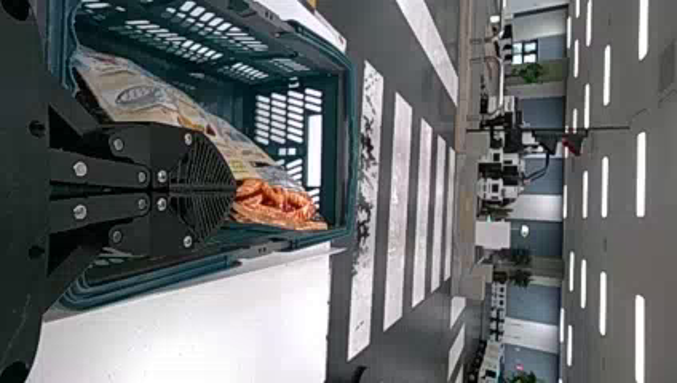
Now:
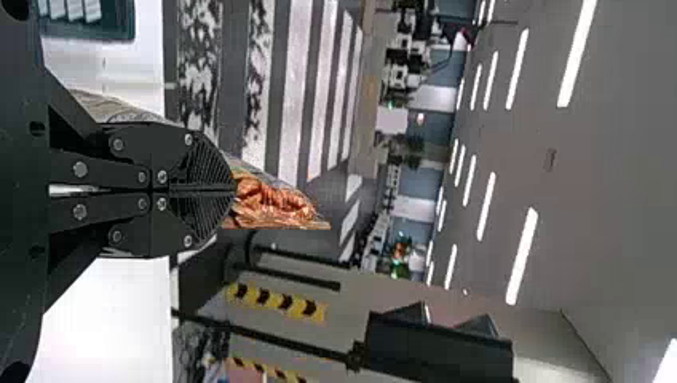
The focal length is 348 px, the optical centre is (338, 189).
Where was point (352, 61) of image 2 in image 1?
[447, 180]
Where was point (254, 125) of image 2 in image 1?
[363, 252]
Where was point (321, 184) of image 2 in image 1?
[425, 309]
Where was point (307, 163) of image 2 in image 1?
[411, 287]
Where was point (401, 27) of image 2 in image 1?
[492, 143]
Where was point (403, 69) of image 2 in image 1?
[498, 182]
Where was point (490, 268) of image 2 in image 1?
out of view
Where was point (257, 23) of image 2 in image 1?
[366, 157]
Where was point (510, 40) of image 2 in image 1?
[618, 144]
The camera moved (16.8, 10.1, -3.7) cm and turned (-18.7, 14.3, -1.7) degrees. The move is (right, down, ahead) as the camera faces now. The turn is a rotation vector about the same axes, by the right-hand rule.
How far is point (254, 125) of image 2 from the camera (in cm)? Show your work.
Match in image 1: (363, 252)
Lens distortion: small
Corrected for the turn = (363, 252) rotated by (18.7, -14.3, 1.7) degrees = (275, 136)
Shift in x = 275 - 254 = 21 px
Pixels from centre = 275 - 338 = -63 px
Depth = (focal length * move right - pixels from centre * move ahead) / shift = (348 * 16.8 - (-63) * (-3.7)) / 21 = (5846.4 - 233.1) / 21 = 5613.3 / 21 = 267.3 cm
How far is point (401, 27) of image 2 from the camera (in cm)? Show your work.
Match in image 1: (492, 143)
Lens distortion: small
Corrected for the turn = (492, 143) rotated by (18.7, -14.3, 1.7) degrees = (409, 30)
Shift in x = 409 - 401 = 8 px, too small to triangulate
Depth by eye ≈ 835.5 cm
